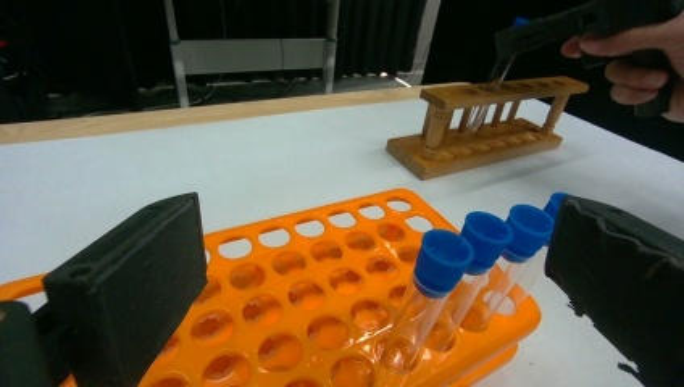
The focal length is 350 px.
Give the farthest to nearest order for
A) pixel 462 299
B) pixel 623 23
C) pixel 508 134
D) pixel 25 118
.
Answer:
1. pixel 25 118
2. pixel 508 134
3. pixel 623 23
4. pixel 462 299

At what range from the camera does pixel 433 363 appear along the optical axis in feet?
0.491

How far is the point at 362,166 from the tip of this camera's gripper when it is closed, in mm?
261

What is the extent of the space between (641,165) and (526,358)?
1.305 feet

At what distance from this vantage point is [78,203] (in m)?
0.276

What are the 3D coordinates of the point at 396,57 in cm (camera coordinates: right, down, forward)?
(42.1, -104.1, 266.1)

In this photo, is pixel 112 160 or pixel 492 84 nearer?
pixel 112 160

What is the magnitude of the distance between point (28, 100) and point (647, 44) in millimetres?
1896

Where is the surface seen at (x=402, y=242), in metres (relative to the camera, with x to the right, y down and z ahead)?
(0.037, 0.029, 0.210)

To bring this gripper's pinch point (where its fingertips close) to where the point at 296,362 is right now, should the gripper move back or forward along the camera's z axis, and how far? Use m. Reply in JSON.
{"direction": "forward", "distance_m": 0.032}

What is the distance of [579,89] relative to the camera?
1.358ft

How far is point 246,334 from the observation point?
0.494 ft

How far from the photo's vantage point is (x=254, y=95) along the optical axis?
208.0 centimetres

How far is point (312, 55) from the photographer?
183.2 cm

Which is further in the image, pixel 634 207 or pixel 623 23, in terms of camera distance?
pixel 634 207

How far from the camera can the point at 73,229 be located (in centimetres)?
25.4

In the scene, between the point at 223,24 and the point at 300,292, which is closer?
the point at 300,292

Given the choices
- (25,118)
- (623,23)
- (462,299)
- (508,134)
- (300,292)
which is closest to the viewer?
(462,299)

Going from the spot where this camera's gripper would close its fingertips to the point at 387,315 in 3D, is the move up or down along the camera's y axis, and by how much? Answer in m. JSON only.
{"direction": "down", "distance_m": 0.052}

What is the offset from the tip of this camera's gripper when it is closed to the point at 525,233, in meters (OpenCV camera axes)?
(0.055, 0.007, 0.012)

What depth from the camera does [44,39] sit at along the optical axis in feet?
4.903

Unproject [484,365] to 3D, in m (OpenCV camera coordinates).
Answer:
(0.074, 0.088, 0.178)

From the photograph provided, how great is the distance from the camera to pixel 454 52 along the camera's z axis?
1.445 meters

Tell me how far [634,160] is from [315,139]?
1.405ft

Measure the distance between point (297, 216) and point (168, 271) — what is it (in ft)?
0.477

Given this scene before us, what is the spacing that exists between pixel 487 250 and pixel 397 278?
0.076 m

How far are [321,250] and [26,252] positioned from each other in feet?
0.662
